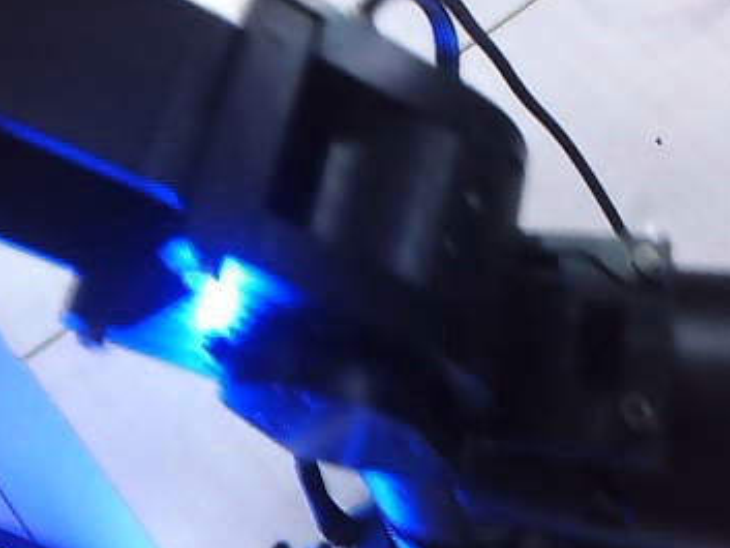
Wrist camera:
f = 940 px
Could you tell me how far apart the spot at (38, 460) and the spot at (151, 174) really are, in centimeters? 105.6 centimeters
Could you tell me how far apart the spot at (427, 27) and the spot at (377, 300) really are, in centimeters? 35.6 centimeters
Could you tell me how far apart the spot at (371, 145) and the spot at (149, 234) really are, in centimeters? 3.7 centimeters
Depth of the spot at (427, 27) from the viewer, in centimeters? 46.9 centimeters
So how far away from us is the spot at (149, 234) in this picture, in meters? 0.138 meters
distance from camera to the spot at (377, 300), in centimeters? 13.9 centimeters
